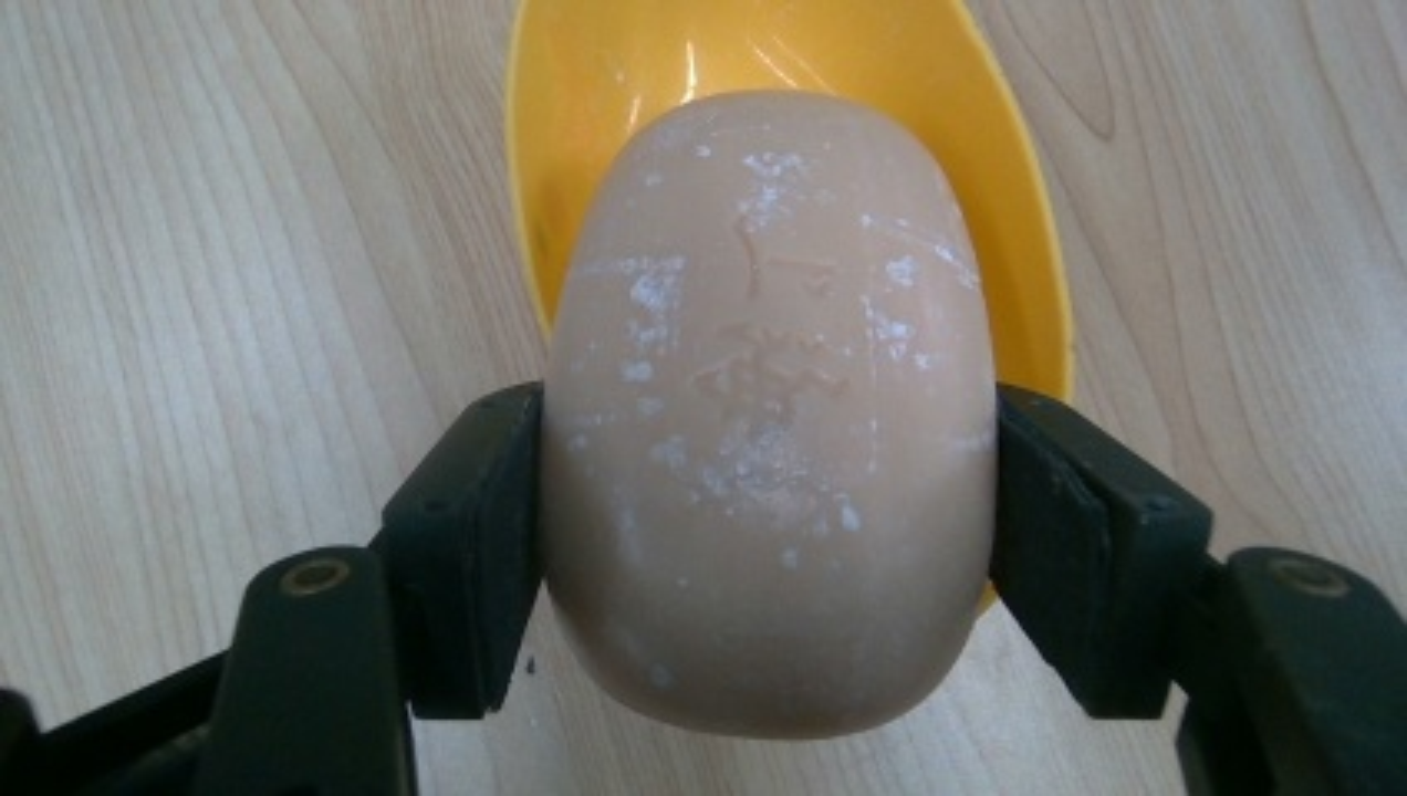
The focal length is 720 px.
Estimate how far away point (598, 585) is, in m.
0.078
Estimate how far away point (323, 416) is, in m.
0.163
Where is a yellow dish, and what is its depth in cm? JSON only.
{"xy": [618, 58], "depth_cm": 11.9}
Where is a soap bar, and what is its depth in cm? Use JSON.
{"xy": [768, 416], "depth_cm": 7.3}
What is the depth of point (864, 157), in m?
0.083
